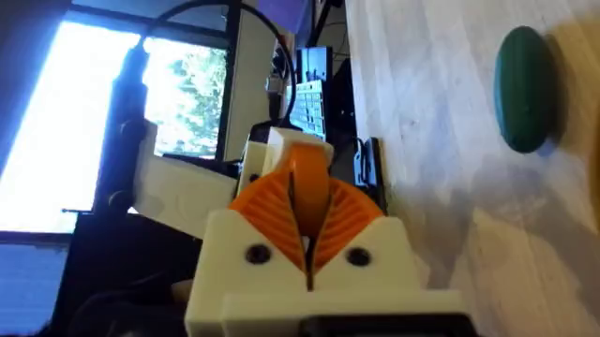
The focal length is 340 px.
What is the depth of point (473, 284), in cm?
27.9
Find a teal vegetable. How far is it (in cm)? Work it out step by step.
Pixel: (523, 89)
Edge pixels: (527, 26), (527, 153)
Apparent size = 153 − 26 = 127 px
True size ≈ 8.7 cm
Depth = focal length × true size / apparent size = 340 × 8.7 / 127 = 23.3 cm
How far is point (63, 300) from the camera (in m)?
1.570
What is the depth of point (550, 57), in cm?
22.6
